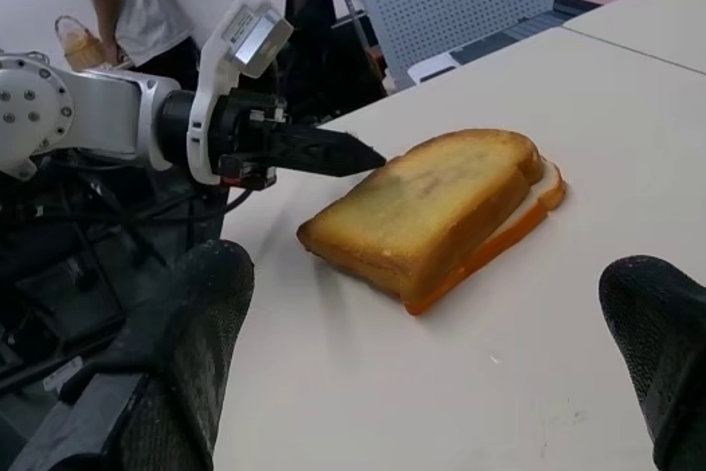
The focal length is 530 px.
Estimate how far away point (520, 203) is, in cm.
32.0
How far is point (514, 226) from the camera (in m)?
0.306
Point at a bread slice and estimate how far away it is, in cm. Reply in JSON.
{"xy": [434, 215], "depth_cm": 31.2}
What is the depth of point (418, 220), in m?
0.315
